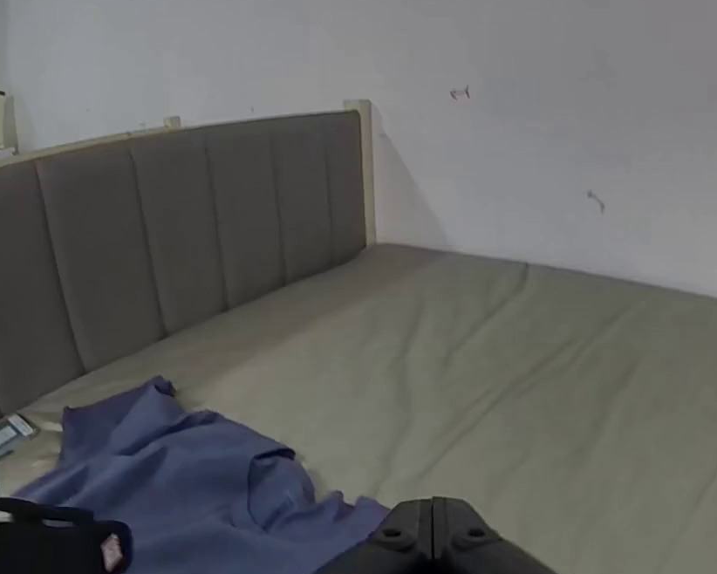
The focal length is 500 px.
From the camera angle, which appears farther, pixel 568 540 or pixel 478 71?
pixel 478 71

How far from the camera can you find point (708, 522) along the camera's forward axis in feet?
1.167

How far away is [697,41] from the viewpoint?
724 millimetres

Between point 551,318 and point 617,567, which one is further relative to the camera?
point 551,318

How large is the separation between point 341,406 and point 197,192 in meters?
0.490

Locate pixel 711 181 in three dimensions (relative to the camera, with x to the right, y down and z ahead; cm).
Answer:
(68.7, -21.6, 79.5)

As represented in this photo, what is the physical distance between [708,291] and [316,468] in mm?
867

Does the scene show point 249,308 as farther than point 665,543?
Yes

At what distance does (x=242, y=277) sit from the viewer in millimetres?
985

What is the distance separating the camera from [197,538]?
0.411 meters

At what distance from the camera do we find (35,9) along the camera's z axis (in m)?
2.503

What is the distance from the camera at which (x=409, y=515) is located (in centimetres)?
9.8

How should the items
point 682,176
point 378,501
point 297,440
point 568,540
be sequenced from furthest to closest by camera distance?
point 682,176 > point 297,440 > point 378,501 > point 568,540

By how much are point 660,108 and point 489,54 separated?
39.4 centimetres

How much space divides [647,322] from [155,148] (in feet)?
2.947

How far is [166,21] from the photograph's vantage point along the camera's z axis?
165.4 centimetres

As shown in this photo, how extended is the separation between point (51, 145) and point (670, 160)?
3.264 m

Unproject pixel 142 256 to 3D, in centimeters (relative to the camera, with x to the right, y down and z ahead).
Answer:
(-36.9, -5.2, 80.0)

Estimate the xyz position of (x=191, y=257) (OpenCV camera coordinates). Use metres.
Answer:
(-0.307, -0.054, 0.882)

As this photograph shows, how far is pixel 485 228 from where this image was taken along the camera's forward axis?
3.780ft

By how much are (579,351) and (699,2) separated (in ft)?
2.372

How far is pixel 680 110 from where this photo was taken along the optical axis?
2.600 feet

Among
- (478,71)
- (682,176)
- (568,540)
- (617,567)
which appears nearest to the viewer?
(617,567)
